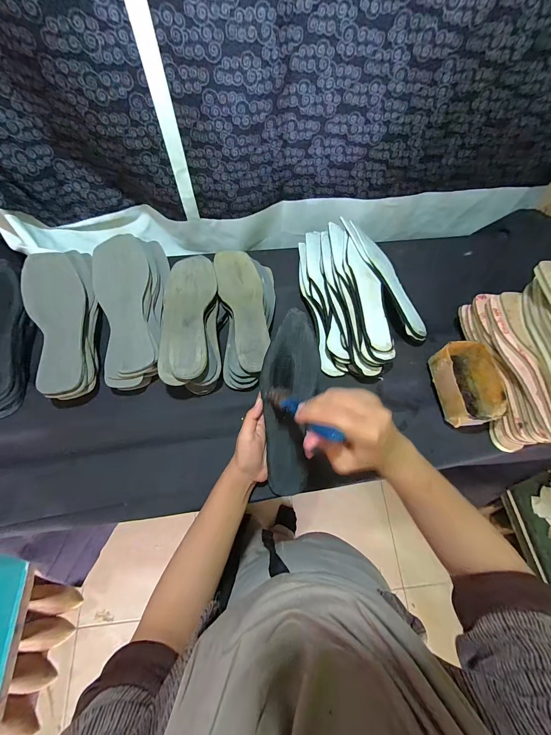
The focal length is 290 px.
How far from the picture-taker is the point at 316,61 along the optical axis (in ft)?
1.643

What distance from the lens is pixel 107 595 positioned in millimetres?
1064

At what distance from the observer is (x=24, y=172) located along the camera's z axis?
55.3cm

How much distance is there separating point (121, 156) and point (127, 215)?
0.169 m

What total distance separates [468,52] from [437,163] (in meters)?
0.200

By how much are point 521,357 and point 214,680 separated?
1.766 feet

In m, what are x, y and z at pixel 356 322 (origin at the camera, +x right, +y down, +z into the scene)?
(0.135, -0.074, 0.483)

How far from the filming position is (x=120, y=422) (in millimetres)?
483

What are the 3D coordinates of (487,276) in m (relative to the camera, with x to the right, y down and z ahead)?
(0.459, -0.196, 0.630)

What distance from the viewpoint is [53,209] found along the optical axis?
24.36 inches

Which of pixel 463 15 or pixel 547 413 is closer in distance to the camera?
pixel 547 413

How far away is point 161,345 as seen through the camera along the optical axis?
44.2 centimetres

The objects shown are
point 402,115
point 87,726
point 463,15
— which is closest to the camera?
point 87,726

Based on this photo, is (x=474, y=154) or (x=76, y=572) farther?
(x=76, y=572)

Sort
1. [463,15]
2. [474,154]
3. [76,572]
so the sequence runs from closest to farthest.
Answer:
[463,15]
[474,154]
[76,572]

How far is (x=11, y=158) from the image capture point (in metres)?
0.533

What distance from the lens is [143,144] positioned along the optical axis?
534 mm

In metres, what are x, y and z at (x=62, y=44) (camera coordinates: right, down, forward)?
(-0.298, -0.451, 0.407)

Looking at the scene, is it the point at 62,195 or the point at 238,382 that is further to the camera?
the point at 62,195

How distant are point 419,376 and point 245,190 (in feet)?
1.747

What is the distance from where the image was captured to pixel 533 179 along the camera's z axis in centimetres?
76.3

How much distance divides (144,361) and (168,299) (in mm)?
119

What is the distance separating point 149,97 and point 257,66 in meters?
0.185
